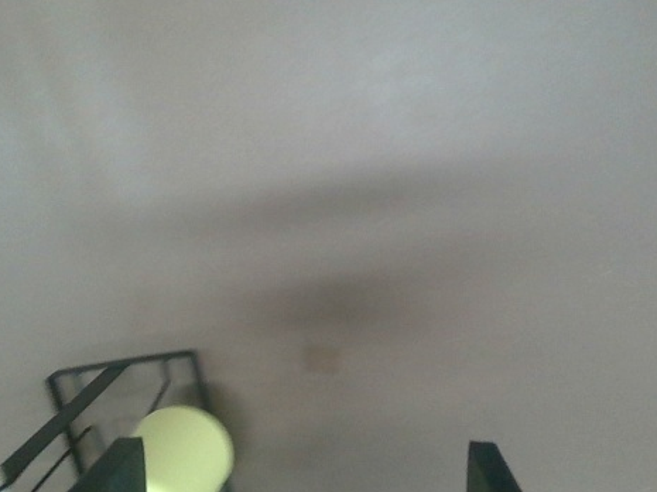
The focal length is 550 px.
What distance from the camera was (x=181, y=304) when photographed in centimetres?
45.8

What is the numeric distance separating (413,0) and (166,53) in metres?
0.188

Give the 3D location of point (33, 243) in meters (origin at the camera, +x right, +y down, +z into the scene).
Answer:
(-0.244, -0.002, 0.458)

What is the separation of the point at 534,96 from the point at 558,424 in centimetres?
27.0

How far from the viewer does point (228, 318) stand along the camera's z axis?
1.500ft

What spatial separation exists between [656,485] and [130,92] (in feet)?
1.783

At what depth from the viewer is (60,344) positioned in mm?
475

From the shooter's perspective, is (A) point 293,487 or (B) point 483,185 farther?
(A) point 293,487

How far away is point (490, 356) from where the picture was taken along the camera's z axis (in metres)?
0.444

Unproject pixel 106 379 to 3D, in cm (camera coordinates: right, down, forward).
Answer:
(-17.5, 10.6, 43.7)

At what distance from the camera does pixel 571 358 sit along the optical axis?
43.8 centimetres

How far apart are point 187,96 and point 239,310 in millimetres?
174

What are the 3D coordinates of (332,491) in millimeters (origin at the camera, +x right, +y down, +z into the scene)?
(4, 218, 483)

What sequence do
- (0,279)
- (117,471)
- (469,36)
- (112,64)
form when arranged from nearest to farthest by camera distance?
(117,471) < (469,36) < (112,64) < (0,279)

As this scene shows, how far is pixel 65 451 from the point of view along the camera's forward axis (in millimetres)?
496

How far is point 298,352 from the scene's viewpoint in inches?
18.04

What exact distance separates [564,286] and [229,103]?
0.298 meters

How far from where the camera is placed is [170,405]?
0.478 metres

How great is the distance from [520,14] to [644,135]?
0.424ft

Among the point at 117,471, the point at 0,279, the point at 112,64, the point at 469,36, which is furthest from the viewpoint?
the point at 0,279

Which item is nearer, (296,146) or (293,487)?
(296,146)

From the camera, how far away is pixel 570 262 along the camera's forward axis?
1.388 feet
